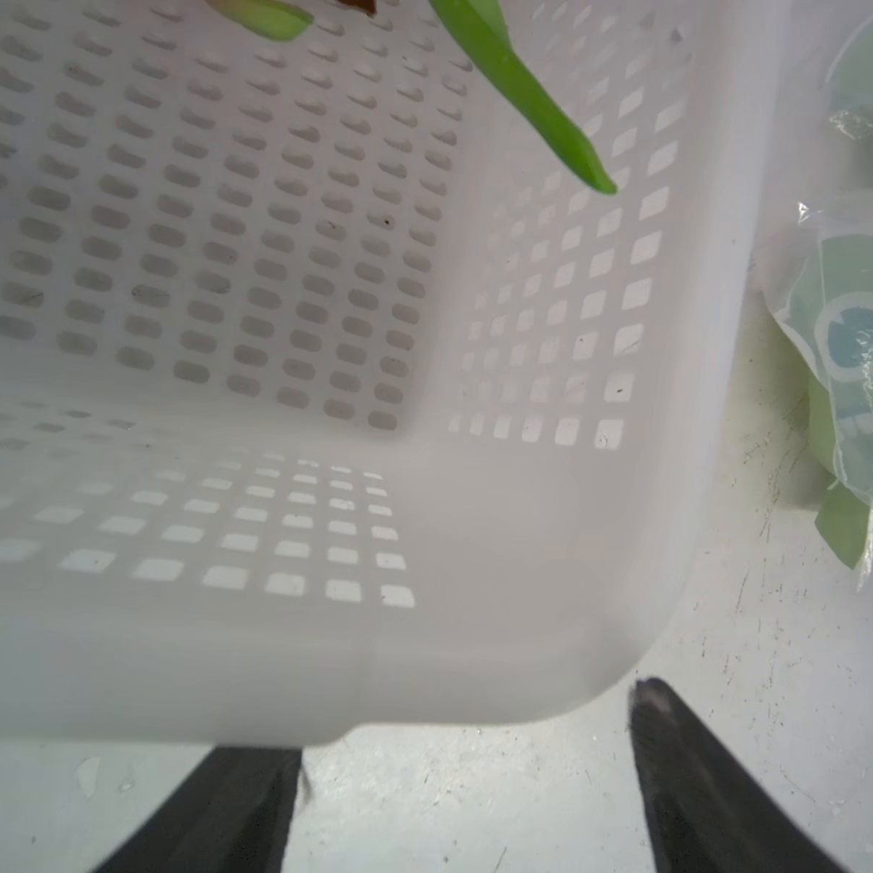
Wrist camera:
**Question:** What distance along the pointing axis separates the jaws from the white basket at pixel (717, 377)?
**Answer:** About 0.033 m along the axis.

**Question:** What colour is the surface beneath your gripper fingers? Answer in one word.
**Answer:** White

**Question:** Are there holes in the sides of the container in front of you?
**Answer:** Yes, its sides are full of small openings.

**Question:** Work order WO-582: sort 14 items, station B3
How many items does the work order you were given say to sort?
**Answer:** 14 items

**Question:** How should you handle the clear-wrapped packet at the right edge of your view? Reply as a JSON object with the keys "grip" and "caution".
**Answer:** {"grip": "pinch it gently with light force", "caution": "avoid tearing or puncturing the thin clear wrapping"}

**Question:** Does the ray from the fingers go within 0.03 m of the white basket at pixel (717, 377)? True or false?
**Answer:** false

